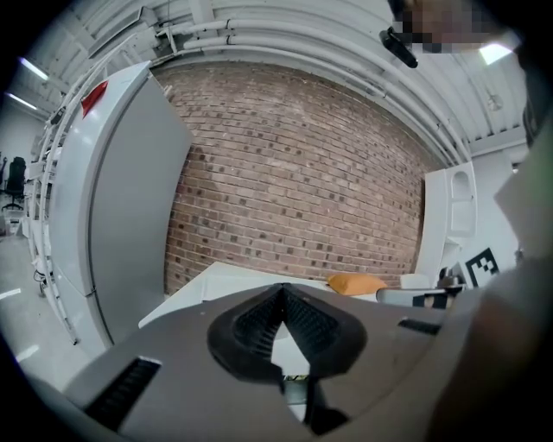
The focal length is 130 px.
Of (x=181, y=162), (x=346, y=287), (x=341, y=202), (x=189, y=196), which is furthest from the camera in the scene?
(x=341, y=202)

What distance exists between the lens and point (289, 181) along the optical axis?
2.705ft

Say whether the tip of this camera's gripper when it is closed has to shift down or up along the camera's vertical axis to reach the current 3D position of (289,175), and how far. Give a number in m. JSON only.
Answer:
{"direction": "up", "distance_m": 0.346}

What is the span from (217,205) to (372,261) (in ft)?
4.054

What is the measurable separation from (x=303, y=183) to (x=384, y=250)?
2.962ft

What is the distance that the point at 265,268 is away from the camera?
2.653ft

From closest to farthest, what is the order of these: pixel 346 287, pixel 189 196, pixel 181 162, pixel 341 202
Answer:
pixel 346 287
pixel 181 162
pixel 189 196
pixel 341 202

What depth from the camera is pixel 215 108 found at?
2.515 ft

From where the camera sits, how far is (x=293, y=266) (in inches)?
32.65

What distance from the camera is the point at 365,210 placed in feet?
2.934

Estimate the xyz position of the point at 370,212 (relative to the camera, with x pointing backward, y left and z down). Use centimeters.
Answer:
(-90.1, -71.2, -5.9)

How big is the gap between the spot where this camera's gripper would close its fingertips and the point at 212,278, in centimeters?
44.7

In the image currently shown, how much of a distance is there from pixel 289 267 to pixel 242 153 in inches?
32.11

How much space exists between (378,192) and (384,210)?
0.513 feet

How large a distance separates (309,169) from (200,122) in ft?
2.911

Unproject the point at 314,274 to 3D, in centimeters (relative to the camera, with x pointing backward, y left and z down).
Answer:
(-84.7, -24.2, 37.8)

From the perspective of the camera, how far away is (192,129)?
0.750 metres

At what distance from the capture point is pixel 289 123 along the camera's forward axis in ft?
2.713

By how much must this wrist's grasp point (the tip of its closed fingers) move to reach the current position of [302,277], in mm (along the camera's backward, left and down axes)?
(-728, -154, 336)

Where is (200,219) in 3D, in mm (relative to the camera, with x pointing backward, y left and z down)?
(-764, 505, -4)

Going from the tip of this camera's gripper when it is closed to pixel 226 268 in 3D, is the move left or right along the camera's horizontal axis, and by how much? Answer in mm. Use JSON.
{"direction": "left", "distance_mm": 315}

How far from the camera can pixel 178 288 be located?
745mm

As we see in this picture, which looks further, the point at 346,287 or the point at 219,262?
the point at 219,262

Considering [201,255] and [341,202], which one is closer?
[201,255]

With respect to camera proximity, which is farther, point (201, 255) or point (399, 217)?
point (399, 217)

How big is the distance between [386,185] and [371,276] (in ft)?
2.579

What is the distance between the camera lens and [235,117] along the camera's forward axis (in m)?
0.784
